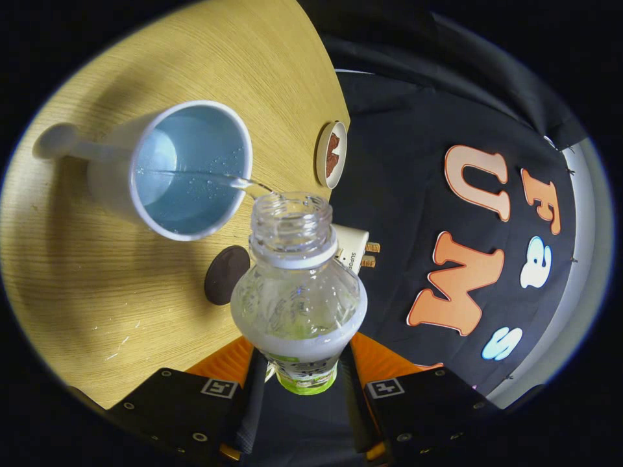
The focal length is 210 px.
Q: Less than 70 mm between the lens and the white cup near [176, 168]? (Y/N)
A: N.
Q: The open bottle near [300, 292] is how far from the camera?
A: 8.0 cm.
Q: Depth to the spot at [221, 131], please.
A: 10.1 cm.
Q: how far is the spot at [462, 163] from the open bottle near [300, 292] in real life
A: 82.0 cm.
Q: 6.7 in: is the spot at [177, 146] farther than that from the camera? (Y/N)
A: N.
